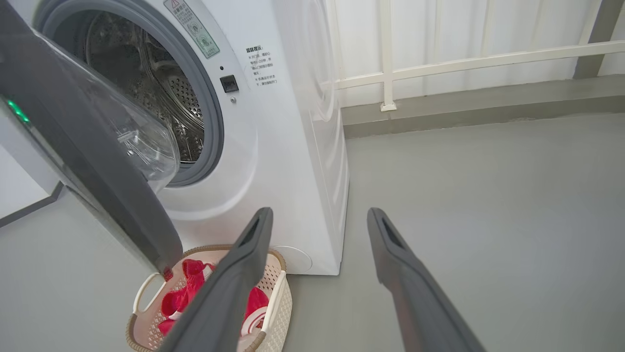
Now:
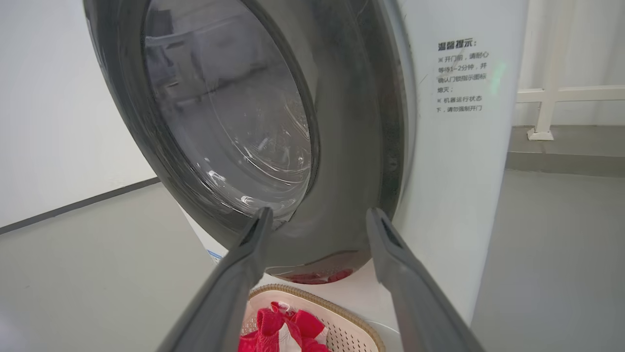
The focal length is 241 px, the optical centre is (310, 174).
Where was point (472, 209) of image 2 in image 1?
[292, 138]
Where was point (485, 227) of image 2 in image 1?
[302, 147]
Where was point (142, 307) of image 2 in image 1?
[65, 323]
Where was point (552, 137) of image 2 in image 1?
[395, 107]
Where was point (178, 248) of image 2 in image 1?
[90, 263]
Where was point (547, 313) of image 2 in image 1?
[393, 218]
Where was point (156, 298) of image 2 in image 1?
[77, 311]
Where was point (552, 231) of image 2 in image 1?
[396, 169]
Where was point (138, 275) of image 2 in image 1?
[50, 300]
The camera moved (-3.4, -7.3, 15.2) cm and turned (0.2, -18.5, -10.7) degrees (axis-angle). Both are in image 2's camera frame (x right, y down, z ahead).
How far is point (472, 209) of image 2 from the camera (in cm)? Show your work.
Match in image 1: (292, 138)
Lens distortion: small
With the camera's turn undone = (292, 138) rotated by (-0.2, 18.5, 10.7) degrees = (378, 142)
Parallax in x = 378 - 472 = -94 px
Pixels from centre = 378 - 310 = 68 px
Depth = (focal length × move right - pixels from centre × move ahead) / parallax = (241 × (-3.4) - 68 × 15.2) / (-94) = (-819.4 - 1033.6) / (-94) = -1853 / (-94) = 19.7 cm
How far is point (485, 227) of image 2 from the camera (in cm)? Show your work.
Match in image 1: (302, 147)
Lens distortion: small
With the camera's turn undone = (302, 147) rotated by (-0.2, 18.5, 10.7) degrees = (387, 153)
Parallax in x = 387 - 485 = -98 px
Pixels from centre = 387 - 310 = 77 px
Depth = (focal length × move right - pixels from centre × move ahead) / parallax = (241 × (-3.4) - 77 × 15.2) / (-98) = (-819.4 - 1170.4) / (-98) = -1989.8 / (-98) = 20.3 cm
